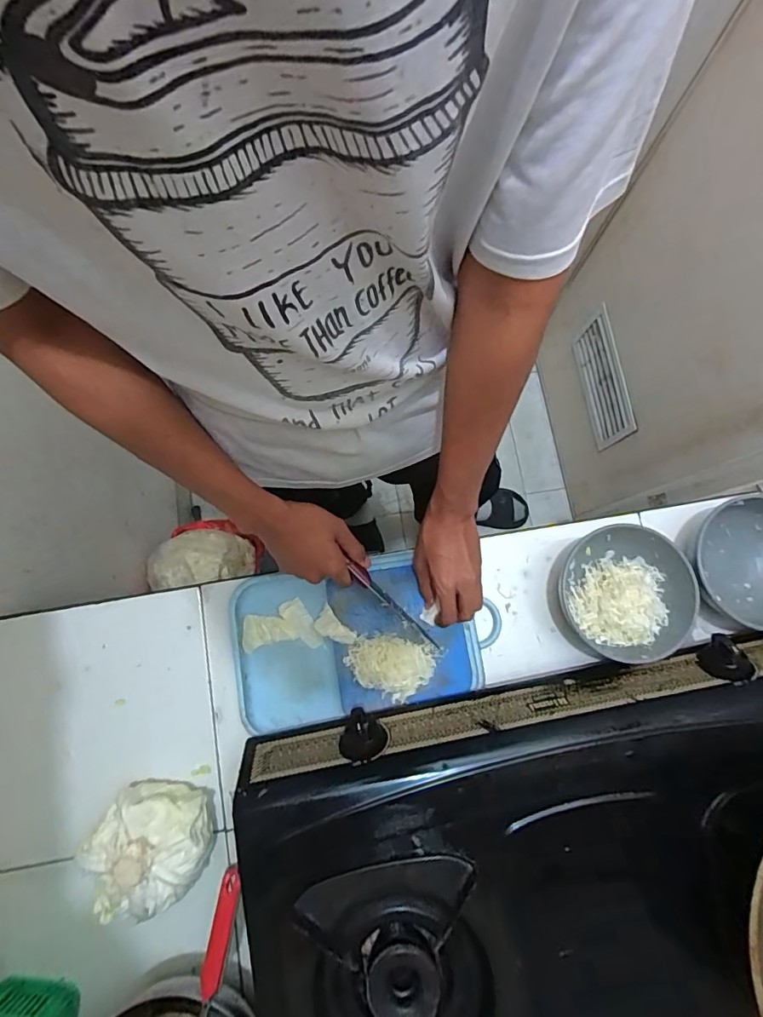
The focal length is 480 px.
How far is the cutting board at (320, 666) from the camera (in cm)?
61.5
